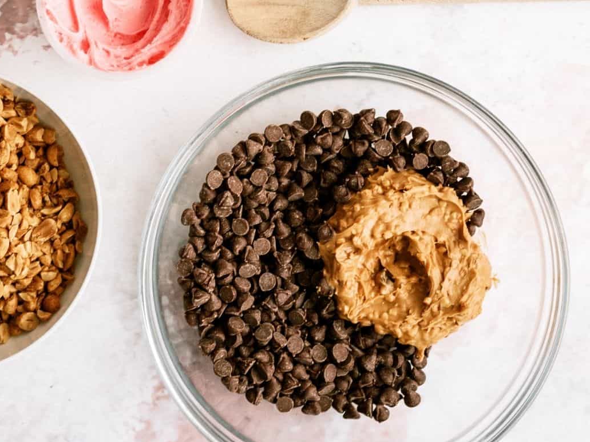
Operator: Estimate the real-world distance between the glass mixing bowl at (455, 366) and the peanut butter dollop at (406, 259). Measure in mm. No need to be exact.
Robot: About 78 mm.
Operator: open gripper how much for the peanut butter dollop in mm? No need to be exact.
Robot: About 84 mm.
Operator: How far away from the viewer does the glass mixing bowl at (455, 366) sit in mm? No need to be exact.
Robot: About 598 mm.
